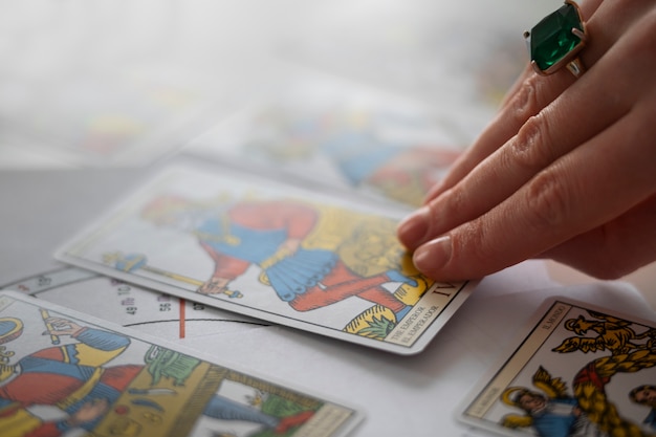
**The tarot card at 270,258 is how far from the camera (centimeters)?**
Its depth is about 32.7 cm.

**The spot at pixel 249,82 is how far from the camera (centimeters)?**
Its depth is about 43.8 cm.

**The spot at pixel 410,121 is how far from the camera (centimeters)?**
Its depth is about 41.0 cm.

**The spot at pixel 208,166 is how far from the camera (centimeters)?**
Its depth is about 38.2 cm.

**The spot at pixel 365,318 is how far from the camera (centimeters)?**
Its depth is about 30.1 cm.

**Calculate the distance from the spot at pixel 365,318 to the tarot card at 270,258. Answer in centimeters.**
Estimated: 3.9 cm.

